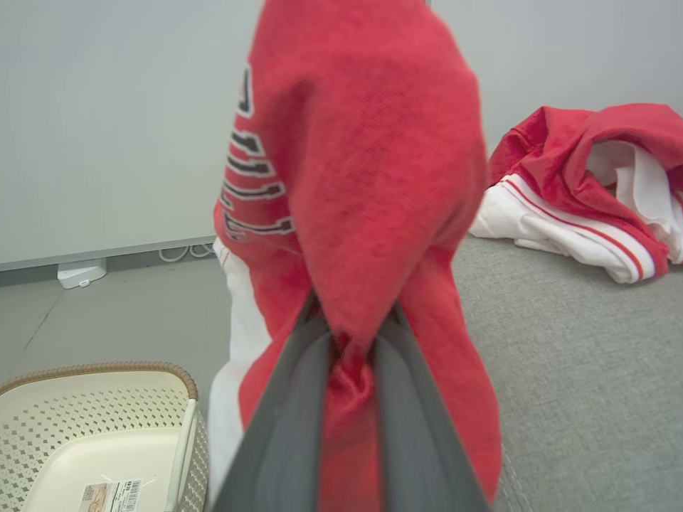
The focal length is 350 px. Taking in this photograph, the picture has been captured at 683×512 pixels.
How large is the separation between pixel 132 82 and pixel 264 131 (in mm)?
653

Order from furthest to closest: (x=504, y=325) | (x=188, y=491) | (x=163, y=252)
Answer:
(x=163, y=252)
(x=188, y=491)
(x=504, y=325)

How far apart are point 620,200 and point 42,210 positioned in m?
0.908

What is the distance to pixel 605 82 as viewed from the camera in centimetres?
67.0

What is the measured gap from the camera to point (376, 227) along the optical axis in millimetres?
63

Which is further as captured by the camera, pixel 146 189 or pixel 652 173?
pixel 146 189

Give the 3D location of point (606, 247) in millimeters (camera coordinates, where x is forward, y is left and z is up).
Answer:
(223, -178, 5)

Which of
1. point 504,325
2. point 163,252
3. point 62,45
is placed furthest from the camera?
point 163,252

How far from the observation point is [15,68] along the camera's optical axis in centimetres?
52.6

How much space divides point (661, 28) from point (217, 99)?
0.849 metres

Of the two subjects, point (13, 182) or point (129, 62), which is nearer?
point (129, 62)

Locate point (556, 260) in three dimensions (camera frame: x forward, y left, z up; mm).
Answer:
(258, -165, -4)

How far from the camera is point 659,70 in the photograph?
66.6 cm

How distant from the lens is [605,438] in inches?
6.71

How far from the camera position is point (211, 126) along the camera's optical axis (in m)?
0.630

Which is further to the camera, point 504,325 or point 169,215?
point 169,215

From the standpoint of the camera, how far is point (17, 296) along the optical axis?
778 mm

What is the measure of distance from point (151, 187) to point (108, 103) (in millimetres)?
163

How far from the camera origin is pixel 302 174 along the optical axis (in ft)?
0.217

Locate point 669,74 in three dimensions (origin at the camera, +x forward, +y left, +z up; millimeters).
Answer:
(673, -695, 386)

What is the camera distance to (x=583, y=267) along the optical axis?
9.77 inches

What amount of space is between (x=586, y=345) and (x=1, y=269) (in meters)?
1.054

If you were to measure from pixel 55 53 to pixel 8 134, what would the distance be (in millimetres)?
179
